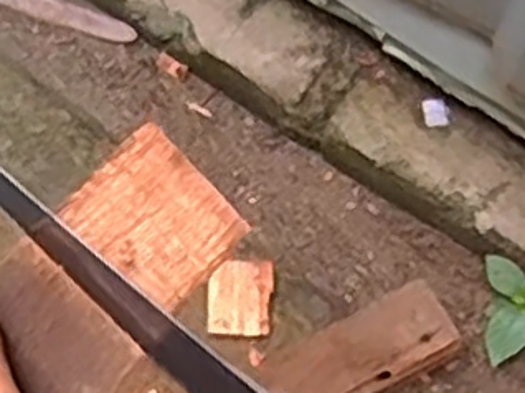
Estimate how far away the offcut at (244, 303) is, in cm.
80.9
